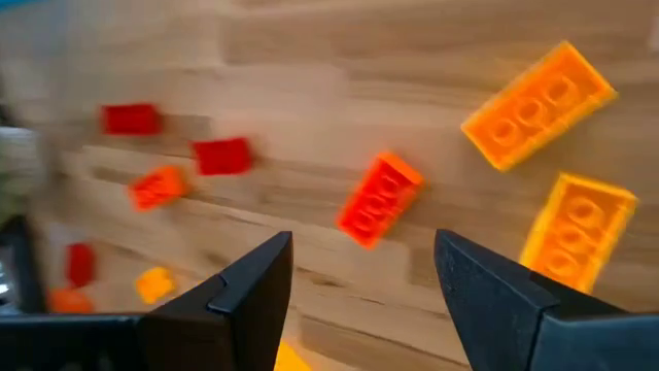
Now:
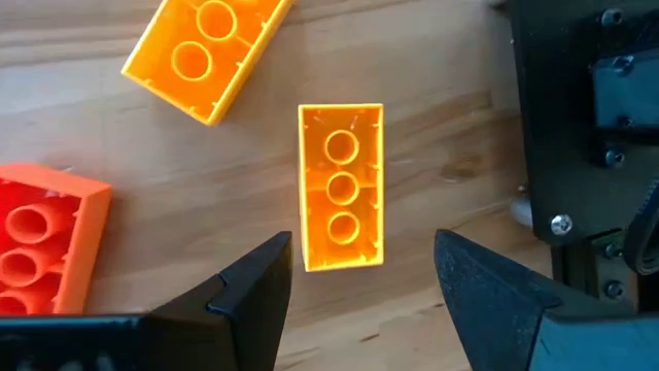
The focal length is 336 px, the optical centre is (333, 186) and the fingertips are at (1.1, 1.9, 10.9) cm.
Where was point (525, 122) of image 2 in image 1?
out of view
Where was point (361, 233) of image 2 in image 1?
[574, 273]
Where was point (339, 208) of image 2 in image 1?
[564, 250]
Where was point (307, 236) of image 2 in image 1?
[531, 259]
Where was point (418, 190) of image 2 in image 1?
[641, 262]
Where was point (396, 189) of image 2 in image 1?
[623, 254]
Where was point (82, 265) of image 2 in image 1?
[398, 212]
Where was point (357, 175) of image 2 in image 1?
[588, 234]
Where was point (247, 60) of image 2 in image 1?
[537, 137]
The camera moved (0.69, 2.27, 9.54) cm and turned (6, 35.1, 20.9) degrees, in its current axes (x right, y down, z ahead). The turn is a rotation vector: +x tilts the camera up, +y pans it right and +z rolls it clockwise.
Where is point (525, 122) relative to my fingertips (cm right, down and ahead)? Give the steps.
Match in image 1: out of view, so can't triangulate
Depth ≈ 14.2 cm
Right of the camera = (x − centre x) × depth / focal length = (525 − 333) × 14.2 / 336 = 8.1 cm
Down from the camera = (y − centre y) × depth / focal length = (122 − 186) × 14.2 / 336 = -2.7 cm
From the fingertips = (right, down, depth) − fingertips = (8.1, -2.7, 14.2) − (1.1, 1.9, 10.9) = (7.0, -4.6, 3.3) cm
Between the fingers? no
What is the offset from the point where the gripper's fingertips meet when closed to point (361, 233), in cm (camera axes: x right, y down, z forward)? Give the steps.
Match in image 1: (574, 273)
Lens distortion: small, but the shift is too small to rely on once the turn is undone
Depth ≈ 13.3 cm
Right of the camera = (x − centre x) × depth / focal length = (361 − 333) × 13.3 / 336 = 1.1 cm
Down from the camera = (y − centre y) × depth / focal length = (233 − 186) × 13.3 / 336 = 1.9 cm
From the fingertips = (right, down, depth) − fingertips = (1.1, 1.9, 13.3) − (1.1, 1.9, 10.9) = (0.0, 0.0, 2.4) cm
Between the fingers? no
